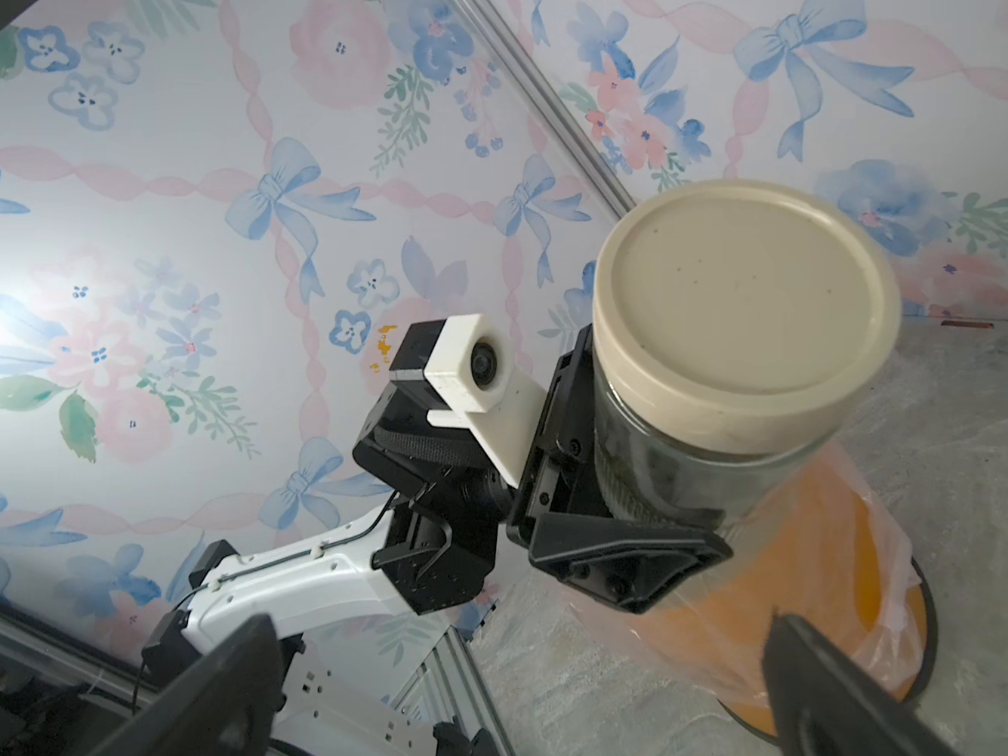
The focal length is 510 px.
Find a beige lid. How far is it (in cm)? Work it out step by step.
Location: (749, 307)
Endpoints: (732, 453), (759, 182)
Size in pixels = sqrt((759 - 732)**2 + (453 - 182)**2) = 272 px
True size ~ 7.7 cm
Depth = focal length * true size / size in pixels = 510 * 7.7 / 272 = 14.4 cm
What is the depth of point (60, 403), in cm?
62.5
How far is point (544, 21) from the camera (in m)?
0.739
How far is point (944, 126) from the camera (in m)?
0.484
